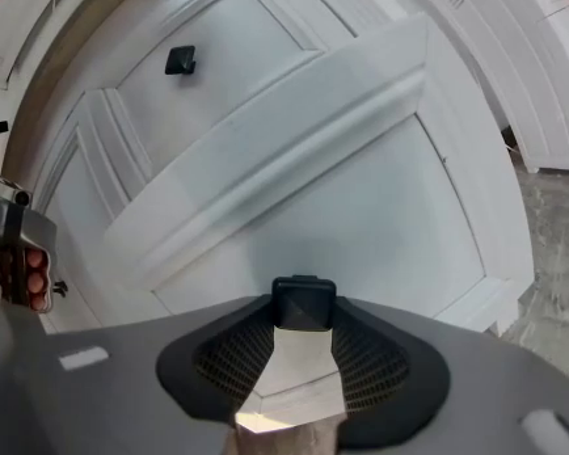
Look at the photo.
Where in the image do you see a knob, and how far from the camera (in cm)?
(178, 60), 14cm

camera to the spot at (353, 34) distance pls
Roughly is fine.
It's about 13cm away.

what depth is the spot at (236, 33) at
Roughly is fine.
14cm, roughly.

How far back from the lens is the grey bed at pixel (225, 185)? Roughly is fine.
I don't see the grey bed anywhere in the frame.

